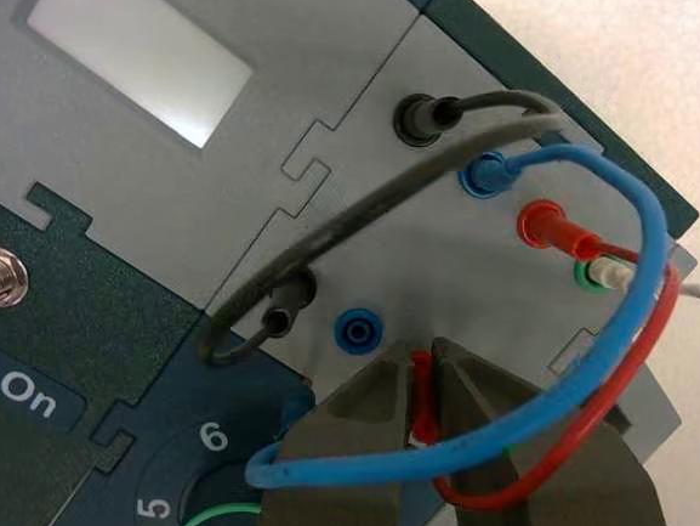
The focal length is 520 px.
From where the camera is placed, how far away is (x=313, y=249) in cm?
14.3

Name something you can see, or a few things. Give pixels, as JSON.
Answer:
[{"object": "red wire", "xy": [609, 396]}]

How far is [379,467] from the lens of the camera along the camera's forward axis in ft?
0.233

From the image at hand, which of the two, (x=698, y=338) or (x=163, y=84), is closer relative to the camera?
(x=163, y=84)

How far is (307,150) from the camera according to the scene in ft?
0.452

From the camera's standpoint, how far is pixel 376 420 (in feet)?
0.288

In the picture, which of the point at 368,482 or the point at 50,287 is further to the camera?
the point at 50,287

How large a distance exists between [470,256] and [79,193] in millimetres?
106

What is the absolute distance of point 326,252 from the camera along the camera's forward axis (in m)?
0.142

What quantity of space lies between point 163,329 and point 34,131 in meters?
0.060

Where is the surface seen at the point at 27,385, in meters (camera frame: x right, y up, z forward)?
(-0.091, -0.035, 0.154)

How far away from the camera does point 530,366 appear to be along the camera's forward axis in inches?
6.05

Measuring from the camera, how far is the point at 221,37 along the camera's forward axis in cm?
13.1

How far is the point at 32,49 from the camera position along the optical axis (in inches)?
5.18

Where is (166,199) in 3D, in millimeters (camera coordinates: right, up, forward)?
(-48, 17, 141)

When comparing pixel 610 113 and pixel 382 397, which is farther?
pixel 610 113

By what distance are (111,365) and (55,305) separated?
2.2cm

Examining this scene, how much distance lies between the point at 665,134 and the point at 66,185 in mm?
234
